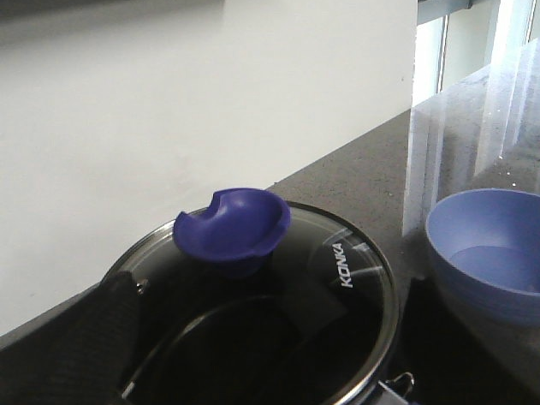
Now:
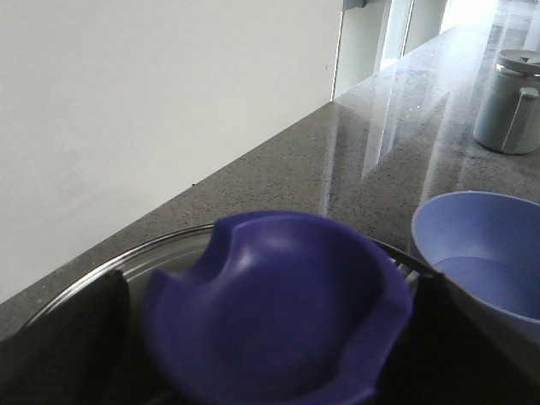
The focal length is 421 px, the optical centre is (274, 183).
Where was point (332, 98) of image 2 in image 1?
[412, 106]
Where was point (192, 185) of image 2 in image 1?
[275, 183]
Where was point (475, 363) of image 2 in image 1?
on the gripper
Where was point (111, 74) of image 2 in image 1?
[211, 104]
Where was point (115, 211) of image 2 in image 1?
hidden
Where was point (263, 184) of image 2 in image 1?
[331, 182]
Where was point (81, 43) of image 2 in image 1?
[191, 85]
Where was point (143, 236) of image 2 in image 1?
hidden
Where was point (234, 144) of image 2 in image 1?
[311, 150]
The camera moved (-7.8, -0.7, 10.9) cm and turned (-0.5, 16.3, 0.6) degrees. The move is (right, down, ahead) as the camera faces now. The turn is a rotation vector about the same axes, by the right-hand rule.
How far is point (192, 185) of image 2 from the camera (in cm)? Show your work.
In image 1: (275, 183)
Lens distortion: small
Corrected for the turn = (275, 183) rotated by (0.5, -16.3, -0.6) degrees = (152, 180)
Shift in x = 152 - 192 = -40 px
Pixels from centre = 152 - 274 = -122 px
Depth = (focal length * move right - pixels from centre * move ahead) / shift = (421 * (-7.8) - (-122) * 10.9) / (-40) = (-3283.8 - (-1329.8)) / (-40) = -1954 / (-40) = 48.9 cm
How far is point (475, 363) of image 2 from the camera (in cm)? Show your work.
In image 1: it moves with the camera, so can't triangulate
Depth: about 8.6 cm
